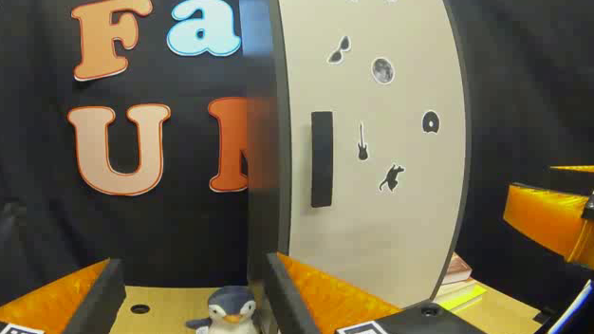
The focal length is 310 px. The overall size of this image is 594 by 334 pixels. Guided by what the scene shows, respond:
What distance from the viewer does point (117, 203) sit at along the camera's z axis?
836mm

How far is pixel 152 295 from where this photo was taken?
85.5cm

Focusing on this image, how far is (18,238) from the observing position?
2.105 ft

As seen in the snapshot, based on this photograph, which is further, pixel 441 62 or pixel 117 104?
pixel 117 104

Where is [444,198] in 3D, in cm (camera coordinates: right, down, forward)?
(27.1, 7.2, 50.2)

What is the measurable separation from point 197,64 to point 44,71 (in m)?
0.512

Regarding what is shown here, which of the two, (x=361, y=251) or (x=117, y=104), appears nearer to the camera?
(x=361, y=251)

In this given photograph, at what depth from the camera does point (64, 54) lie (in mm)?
673

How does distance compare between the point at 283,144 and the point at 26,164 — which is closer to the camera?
the point at 283,144

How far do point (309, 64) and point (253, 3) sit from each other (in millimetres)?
227

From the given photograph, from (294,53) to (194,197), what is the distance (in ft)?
2.213

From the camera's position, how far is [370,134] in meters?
0.444

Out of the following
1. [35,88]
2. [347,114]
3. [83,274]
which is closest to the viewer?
[83,274]

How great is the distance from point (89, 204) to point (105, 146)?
23.4cm

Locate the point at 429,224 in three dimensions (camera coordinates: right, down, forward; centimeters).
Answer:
(24.4, 11.9, 50.2)

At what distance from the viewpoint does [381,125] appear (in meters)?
0.446

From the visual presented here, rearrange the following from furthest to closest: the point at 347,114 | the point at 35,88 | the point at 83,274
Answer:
1. the point at 35,88
2. the point at 347,114
3. the point at 83,274

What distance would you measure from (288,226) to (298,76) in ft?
0.816

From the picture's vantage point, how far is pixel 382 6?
42.9cm

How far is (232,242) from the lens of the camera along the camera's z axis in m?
0.997

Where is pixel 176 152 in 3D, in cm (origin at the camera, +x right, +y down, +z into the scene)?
(-36.7, -4.7, 87.2)

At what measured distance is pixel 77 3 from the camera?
653 millimetres

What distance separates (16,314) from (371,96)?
46.5 cm
